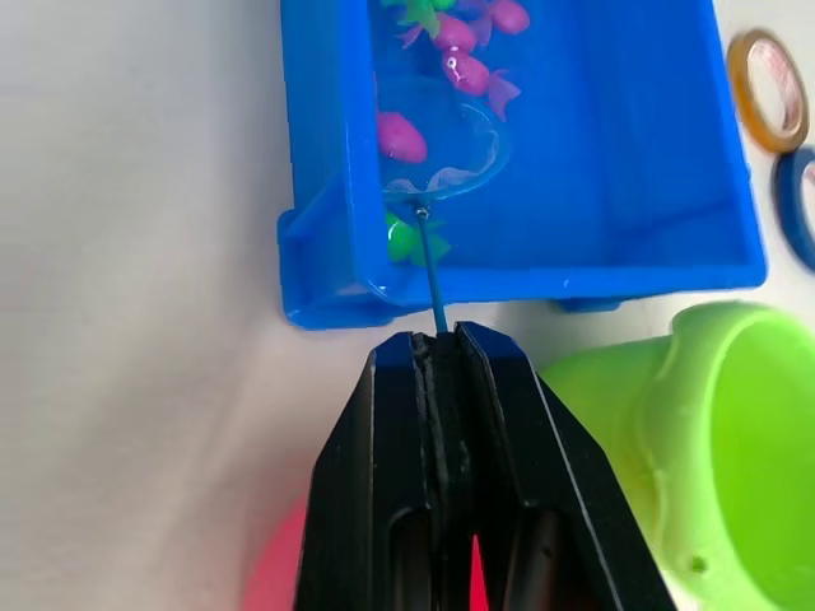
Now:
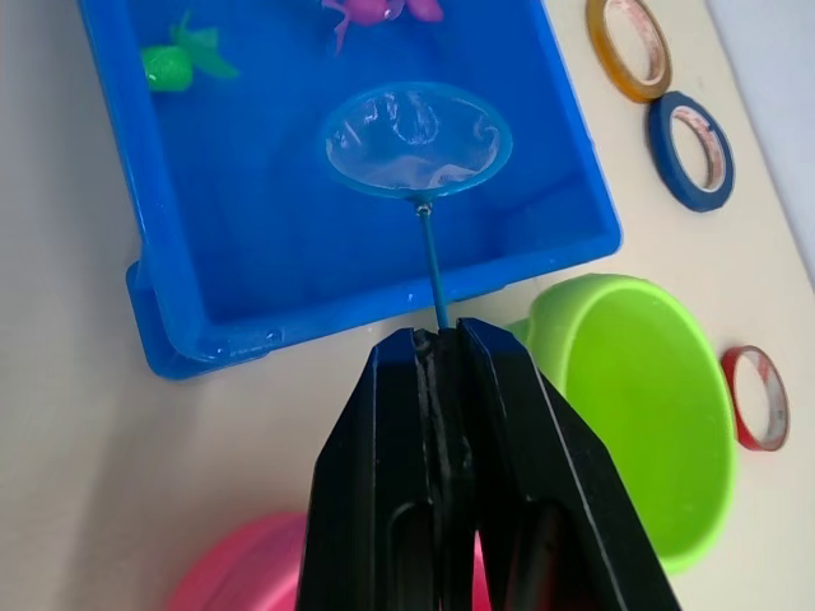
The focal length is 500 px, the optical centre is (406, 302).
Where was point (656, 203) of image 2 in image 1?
[773, 257]
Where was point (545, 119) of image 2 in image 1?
[697, 139]
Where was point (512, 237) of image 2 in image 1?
[634, 256]
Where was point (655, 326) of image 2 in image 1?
[791, 369]
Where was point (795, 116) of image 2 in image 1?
out of view
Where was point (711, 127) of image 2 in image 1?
out of view
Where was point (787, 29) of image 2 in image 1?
out of view
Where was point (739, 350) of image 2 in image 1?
out of view
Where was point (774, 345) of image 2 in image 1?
out of view
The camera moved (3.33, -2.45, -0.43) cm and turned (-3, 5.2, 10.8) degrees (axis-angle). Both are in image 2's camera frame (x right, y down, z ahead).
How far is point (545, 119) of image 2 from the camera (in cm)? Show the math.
Match in image 1: (697, 139)
Lens distortion: small
Corrected for the turn = (697, 139) rotated by (3, -5.2, -10.8) degrees = (608, 71)
Disparity in x = 608 - 545 = 63 px
Pixels from centre = 608 - 406 = 202 px
Depth = (focal length * move right - pixels from centre * move ahead) / disparity = (500 * 3.33 - 202 * (-0.43)) / 63 = (1665 - (-86.86)) / 63 = 1751.86 / 63 = 27.8 cm
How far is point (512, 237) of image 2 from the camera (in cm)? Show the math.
Match in image 1: (634, 256)
Lens distortion: small
Corrected for the turn = (634, 256) rotated by (3, -5.2, -10.8) degrees = (569, 195)
Disparity in x = 569 - 512 = 57 px
Pixels from centre = 569 - 406 = 163 px
Depth = (focal length * move right - pixels from centre * move ahead) / disparity = (500 * 3.33 - 163 * (-0.43)) / 57 = (1665 - (-70.09)) / 57 = 1735.09 / 57 = 30.4 cm
